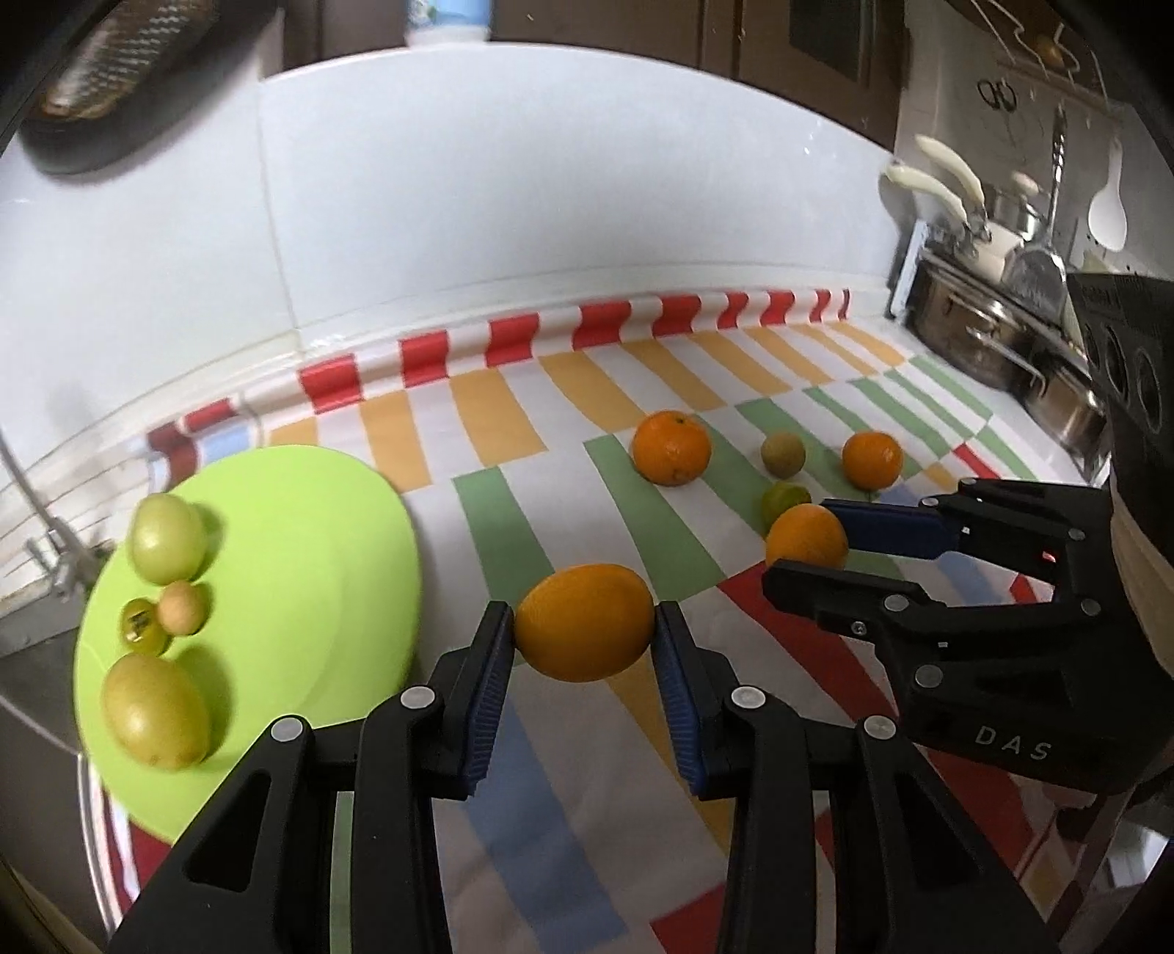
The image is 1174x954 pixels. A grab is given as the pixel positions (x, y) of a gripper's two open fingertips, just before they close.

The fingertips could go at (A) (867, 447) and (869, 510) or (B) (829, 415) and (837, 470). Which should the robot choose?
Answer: A

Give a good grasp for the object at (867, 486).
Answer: [[814, 457], [913, 489]]

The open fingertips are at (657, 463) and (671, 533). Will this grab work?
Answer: No

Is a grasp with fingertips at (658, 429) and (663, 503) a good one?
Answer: Yes

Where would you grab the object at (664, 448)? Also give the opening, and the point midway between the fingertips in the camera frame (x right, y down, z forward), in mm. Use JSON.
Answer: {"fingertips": [[604, 482], [731, 451]], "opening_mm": 82, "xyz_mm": [49, -18, 241]}

